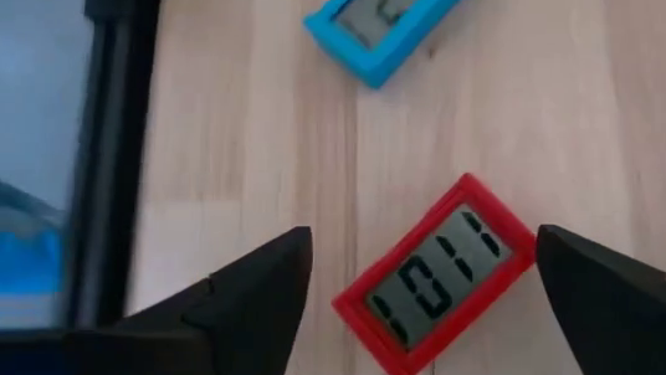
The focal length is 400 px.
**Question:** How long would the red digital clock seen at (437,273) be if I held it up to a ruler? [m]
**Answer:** 0.062

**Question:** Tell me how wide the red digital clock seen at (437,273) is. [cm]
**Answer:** 3.3

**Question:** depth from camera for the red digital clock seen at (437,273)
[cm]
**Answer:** 12.8

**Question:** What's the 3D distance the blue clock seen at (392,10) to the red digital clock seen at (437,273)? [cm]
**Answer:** 9.7

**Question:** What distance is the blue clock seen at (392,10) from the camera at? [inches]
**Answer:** 5.9

